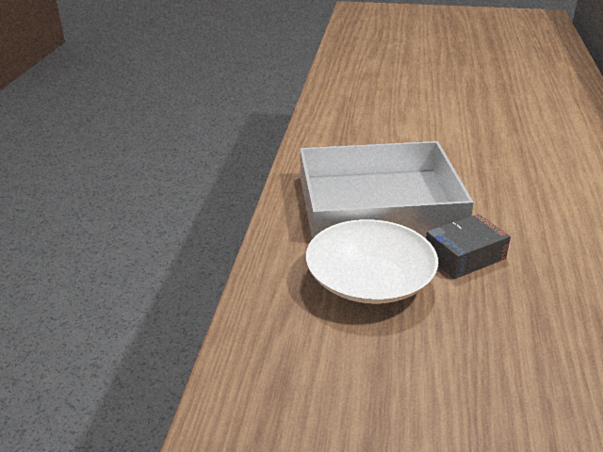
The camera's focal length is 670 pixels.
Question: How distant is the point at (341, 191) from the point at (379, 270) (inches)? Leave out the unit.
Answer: 8.8

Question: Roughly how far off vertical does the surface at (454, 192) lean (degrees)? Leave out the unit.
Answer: 0

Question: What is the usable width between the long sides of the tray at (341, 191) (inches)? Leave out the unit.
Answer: 7.5

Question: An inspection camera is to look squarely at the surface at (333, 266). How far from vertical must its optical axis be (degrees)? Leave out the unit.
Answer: 30

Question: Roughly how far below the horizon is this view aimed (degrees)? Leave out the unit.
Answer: 34

